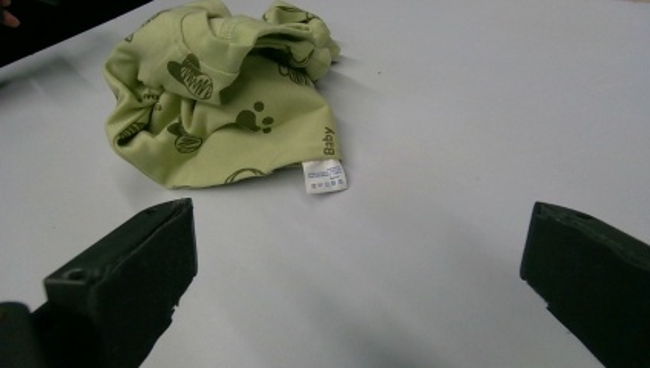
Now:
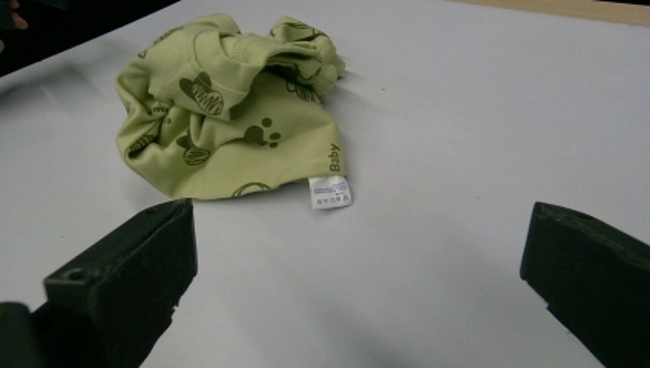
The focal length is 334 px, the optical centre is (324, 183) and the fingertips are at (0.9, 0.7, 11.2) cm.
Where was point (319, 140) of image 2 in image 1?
[313, 123]
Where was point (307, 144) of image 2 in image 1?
[300, 128]
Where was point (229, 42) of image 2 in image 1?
[217, 22]
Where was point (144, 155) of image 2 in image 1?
[134, 143]
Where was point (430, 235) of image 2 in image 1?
[427, 221]
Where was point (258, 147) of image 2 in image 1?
[251, 133]
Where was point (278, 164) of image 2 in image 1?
[271, 149]
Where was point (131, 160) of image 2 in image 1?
[120, 147]
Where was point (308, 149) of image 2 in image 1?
[302, 133]
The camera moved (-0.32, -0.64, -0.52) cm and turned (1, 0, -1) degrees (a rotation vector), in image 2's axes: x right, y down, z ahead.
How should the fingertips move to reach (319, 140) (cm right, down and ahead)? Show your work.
Same point in image 1: (313, 123)
Lens distortion: small
Corrected for the turn = (313, 123) rotated by (-1, 0, 1) degrees = (314, 129)
Shift in y = 129 − 140 = -11 px
Pixels from centre = 129 − 183 = -54 px
Depth = (focal length × move down − pixels from centre × move ahead) / shift = (334 × (-0.64) − (-54) × (-0.52)) / (-11) = (-213.76 − 28.08) / (-11) = -241.84 / (-11) = 22.0 cm
Right of the camera = (x − centre x) × depth / focal length = (319 − 324) × 22.0 / 334 = -0.3 cm
Down from the camera = (y − centre y) × depth / focal length = (140 − 183) × 22.0 / 334 = -2.8 cm
Offset = (right, down, depth) − fingertips = (-0.3, -2.8, 22.0) − (0.9, 0.7, 11.2) = (-1.2, -3.5, 10.8) cm
Would the fingertips close on that exact spot? no
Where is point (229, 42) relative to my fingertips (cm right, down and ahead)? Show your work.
Same point in image 1: (217, 22)
Lens distortion: small
Corrected for the turn = (217, 22) rotated by (-1, 0, 1) degrees = (221, 27)
Shift in y = 27 − 42 = -15 px
Pixels from centre = 27 − 183 = -156 px
Depth = (focal length × move down − pixels from centre × move ahead) / shift = (334 × (-0.64) − (-156) × (-0.52)) / (-15) = (-213.76 − 81.12) / (-15) = -294.88 / (-15) = 19.7 cm
Right of the camera = (x − centre x) × depth / focal length = (229 − 324) × 19.7 / 334 = -5.6 cm
Down from the camera = (y − centre y) × depth / focal length = (42 − 183) × 19.7 / 334 = -8.3 cm
Offset = (right, down, depth) − fingertips = (-5.6, -8.3, 19.7) − (0.9, 0.7, 11.2) = (-6.5, -9.0, 8.5) cm
Would the fingertips close on that exact spot? no
